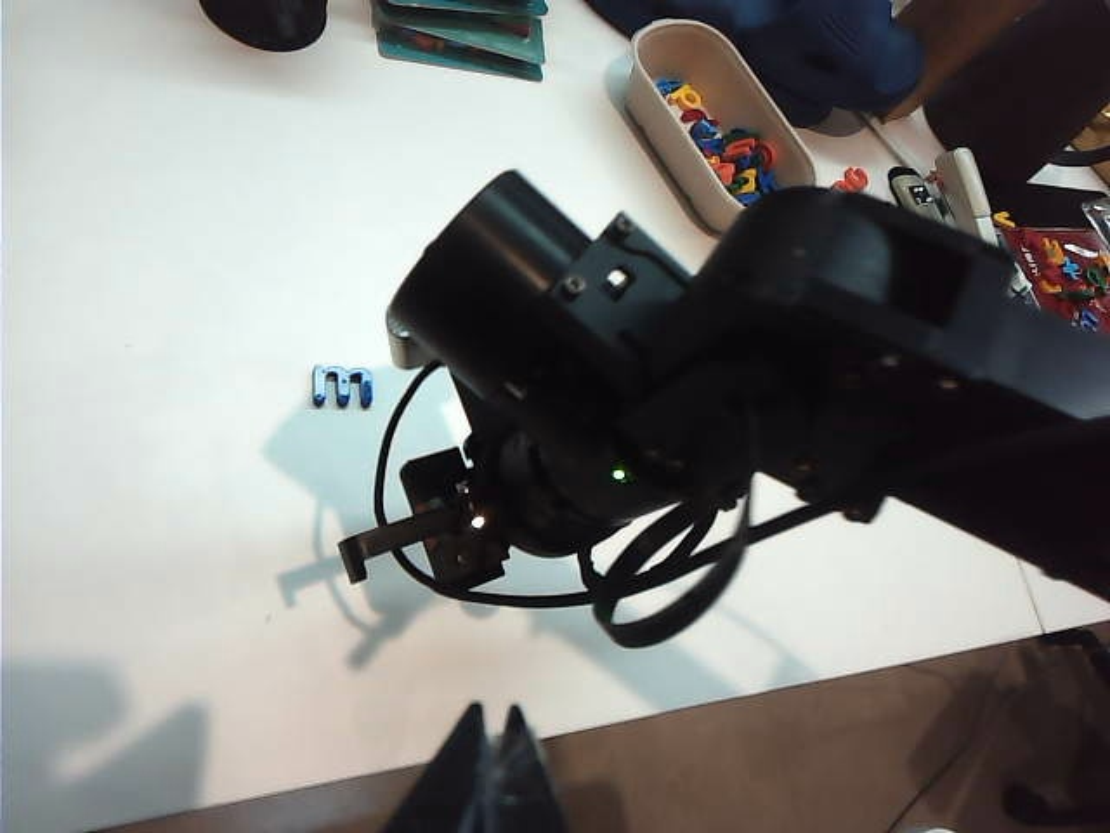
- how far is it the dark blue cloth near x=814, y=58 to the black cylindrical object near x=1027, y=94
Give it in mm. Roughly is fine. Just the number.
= 236
